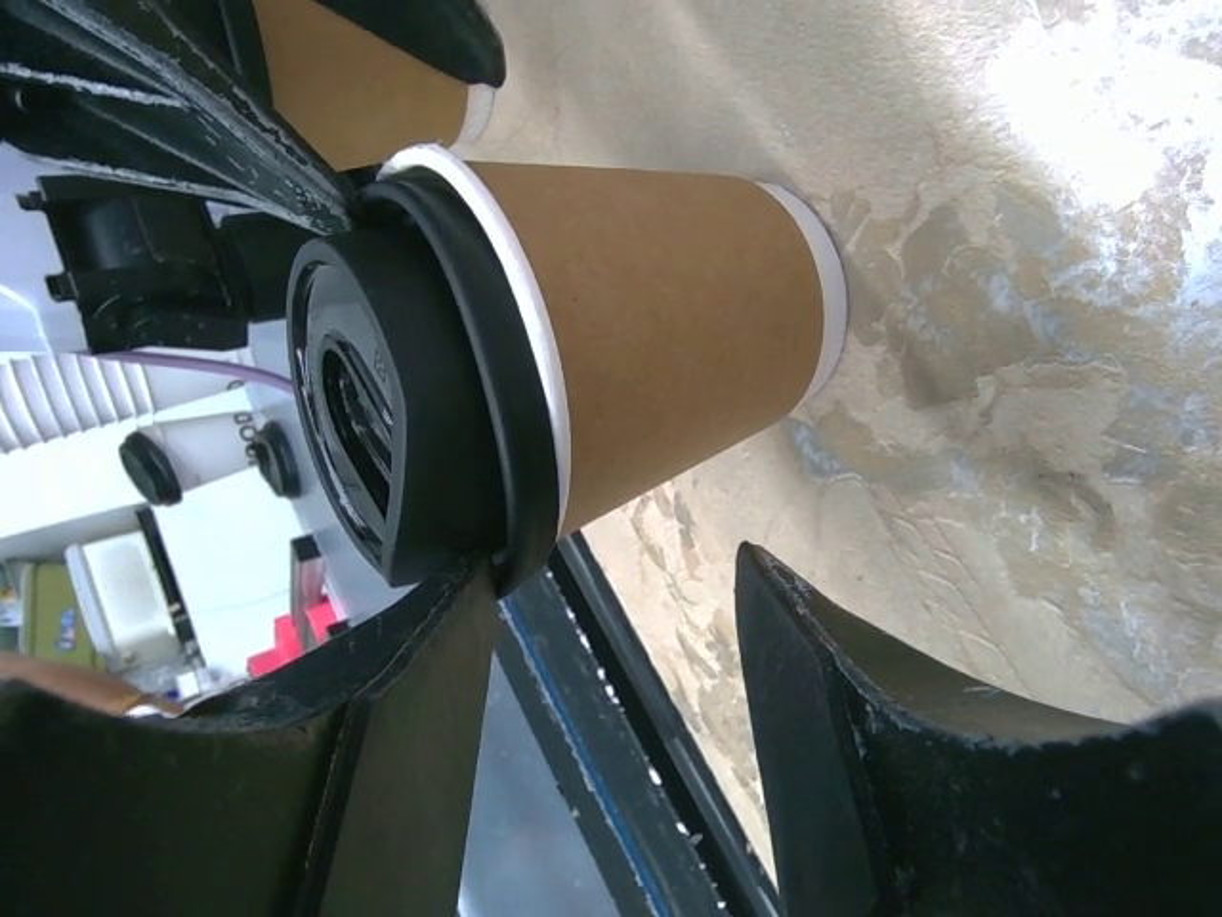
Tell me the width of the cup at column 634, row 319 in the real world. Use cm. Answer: The cup at column 634, row 319: about 7 centimeters.
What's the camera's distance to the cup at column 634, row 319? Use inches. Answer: The cup at column 634, row 319 sits about 5 inches away.
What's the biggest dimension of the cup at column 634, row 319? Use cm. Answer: around 12 centimeters
